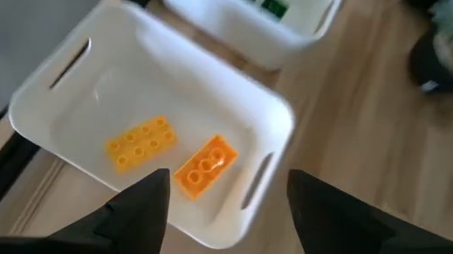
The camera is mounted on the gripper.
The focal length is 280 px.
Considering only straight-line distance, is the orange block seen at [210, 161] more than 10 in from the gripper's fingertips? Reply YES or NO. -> NO
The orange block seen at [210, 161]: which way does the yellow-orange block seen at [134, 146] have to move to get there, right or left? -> right
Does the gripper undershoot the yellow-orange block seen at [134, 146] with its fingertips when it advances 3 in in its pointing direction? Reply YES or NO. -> YES
